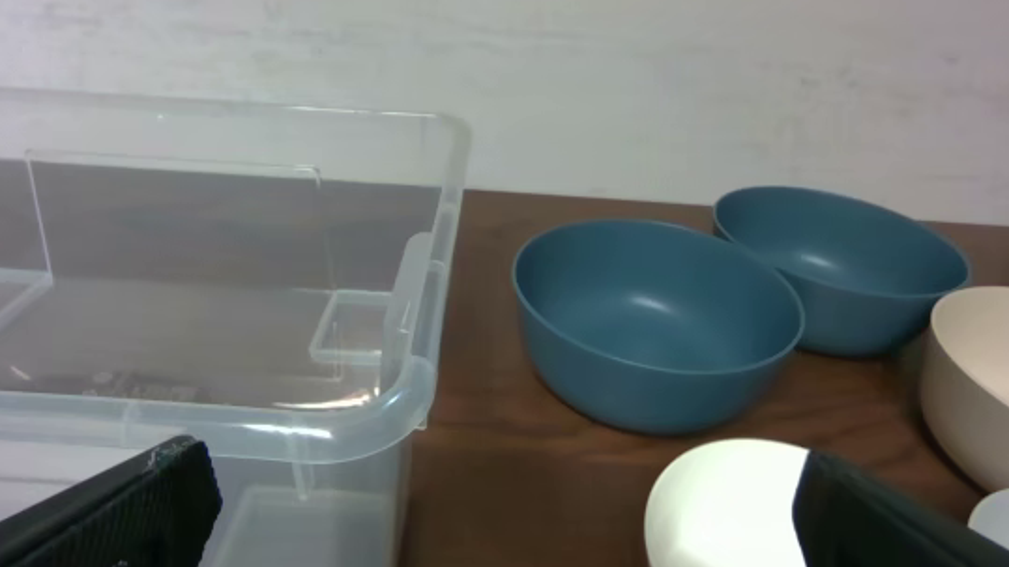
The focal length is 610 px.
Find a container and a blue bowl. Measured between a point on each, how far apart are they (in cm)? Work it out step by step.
Container: pixel (178, 253), depth ≈ 41.7 cm
Blue bowl: pixel (661, 319), depth ≈ 42.6 cm
Difference in the image plane ≈ 33.8 cm
Depth difference = 42.6 - 41.7 = 0.9 cm
Distance = sqrt(difference in the image plane^2 + depth difference^2) = sqrt(33.8^2 + 0.9^2) = 33.8 cm
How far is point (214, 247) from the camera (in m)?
0.414
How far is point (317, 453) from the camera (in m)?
0.171
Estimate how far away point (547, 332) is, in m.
0.318
